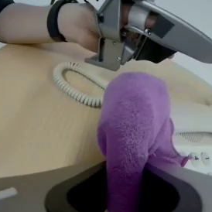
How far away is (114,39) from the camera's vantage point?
13.5 cm

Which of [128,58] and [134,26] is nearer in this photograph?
[134,26]

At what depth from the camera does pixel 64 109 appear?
16.7 cm

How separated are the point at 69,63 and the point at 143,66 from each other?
0.810 ft

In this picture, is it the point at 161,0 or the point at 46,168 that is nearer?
the point at 46,168

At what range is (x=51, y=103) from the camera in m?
0.167

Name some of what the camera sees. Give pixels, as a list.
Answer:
- cloth (130, 131)

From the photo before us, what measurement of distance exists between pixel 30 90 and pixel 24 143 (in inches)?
3.33

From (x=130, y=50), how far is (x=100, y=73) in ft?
0.399

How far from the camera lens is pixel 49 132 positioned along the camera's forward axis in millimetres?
138

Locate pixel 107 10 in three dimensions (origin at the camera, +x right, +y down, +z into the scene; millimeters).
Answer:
(-2, -106, 108)

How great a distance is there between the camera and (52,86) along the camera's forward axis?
18.8 cm

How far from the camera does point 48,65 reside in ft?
0.727

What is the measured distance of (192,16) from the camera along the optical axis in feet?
1.316

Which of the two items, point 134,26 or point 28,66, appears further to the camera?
point 28,66

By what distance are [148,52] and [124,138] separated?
0.153m

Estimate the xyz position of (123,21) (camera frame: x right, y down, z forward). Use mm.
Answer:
(17, -96, 113)

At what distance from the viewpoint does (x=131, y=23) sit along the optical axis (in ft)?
0.367
